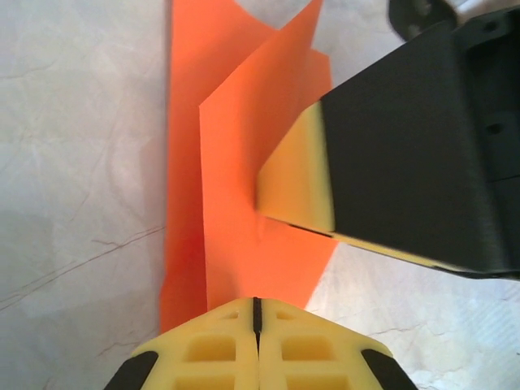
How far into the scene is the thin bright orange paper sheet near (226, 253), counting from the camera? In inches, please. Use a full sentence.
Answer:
The thin bright orange paper sheet near (226, 253) appears at a camera distance of 4.1 inches.
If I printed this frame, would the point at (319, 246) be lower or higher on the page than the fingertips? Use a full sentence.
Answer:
The point at (319, 246) is higher in the frame.
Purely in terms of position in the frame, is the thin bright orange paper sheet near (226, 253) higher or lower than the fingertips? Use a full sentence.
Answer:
In the frame, the thin bright orange paper sheet near (226, 253) appears higher than the fingertips.
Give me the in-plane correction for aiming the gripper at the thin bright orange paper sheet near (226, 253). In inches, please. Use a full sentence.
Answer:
You point straight at the thin bright orange paper sheet near (226, 253) after moving 0.4 inches to the left and 0.4 inches up.
